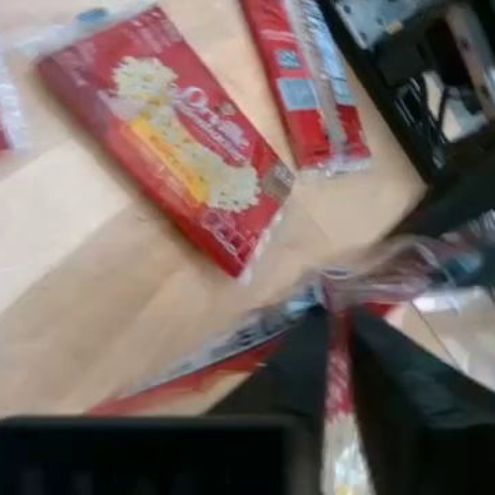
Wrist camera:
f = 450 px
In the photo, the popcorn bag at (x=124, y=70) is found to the left of the gripper.
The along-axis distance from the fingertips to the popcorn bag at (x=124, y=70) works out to 183 millimeters.
